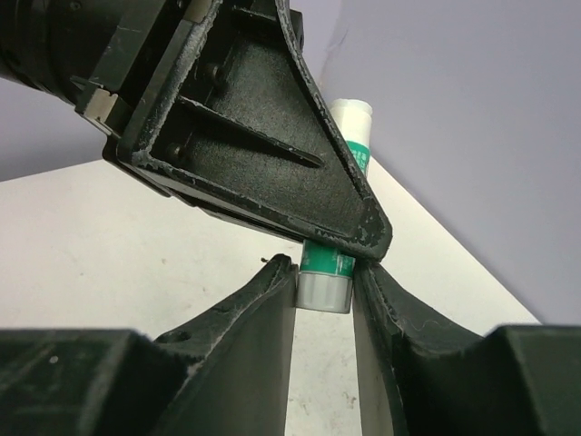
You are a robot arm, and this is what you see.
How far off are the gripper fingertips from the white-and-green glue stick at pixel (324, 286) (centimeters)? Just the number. 2.0
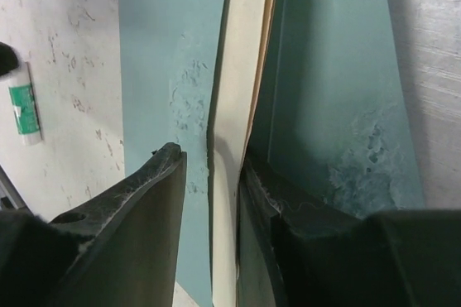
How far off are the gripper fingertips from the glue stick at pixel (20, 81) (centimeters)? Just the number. 27.3
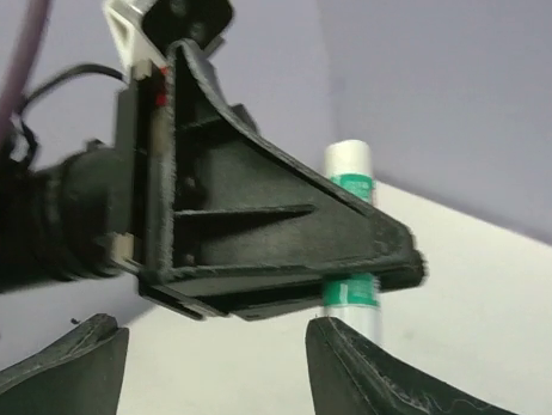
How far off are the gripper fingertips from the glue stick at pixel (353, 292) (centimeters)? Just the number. 5.0
